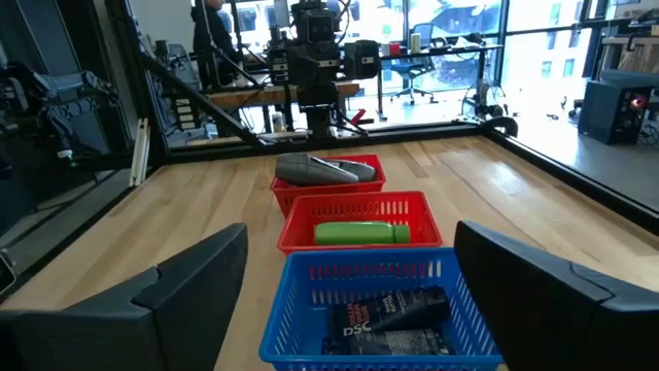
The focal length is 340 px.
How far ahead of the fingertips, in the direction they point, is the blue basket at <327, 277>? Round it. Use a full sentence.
Along the tool axis, the blue basket at <327, 277> sits beyond the tool tip by 0.16 metres.
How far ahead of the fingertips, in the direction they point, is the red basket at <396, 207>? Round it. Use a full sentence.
Along the tool axis, the red basket at <396, 207> sits beyond the tool tip by 0.27 metres.
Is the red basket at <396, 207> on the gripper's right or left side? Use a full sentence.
To center on the red basket at <396, 207>, the arm must translate right.
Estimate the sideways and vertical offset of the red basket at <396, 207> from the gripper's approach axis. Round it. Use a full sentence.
The alignment correction needed for the red basket at <396, 207> in the tool frame is 0.07 metres right and 0.11 metres down.
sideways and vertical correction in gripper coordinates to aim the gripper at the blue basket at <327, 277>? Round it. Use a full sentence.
The in-plane displacement from the gripper axis to the blue basket at <327, 277> amounts to 0.01 metres left and 0.13 metres down.
